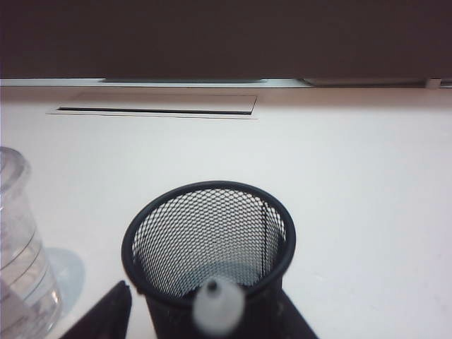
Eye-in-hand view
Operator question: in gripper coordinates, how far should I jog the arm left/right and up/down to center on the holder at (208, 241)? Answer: Left: 8 millimeters, then down: 81 millimeters.
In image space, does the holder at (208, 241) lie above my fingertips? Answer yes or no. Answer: Yes.
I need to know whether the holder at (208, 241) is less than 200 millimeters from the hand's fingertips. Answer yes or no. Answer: Yes.
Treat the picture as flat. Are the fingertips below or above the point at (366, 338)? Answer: Above.
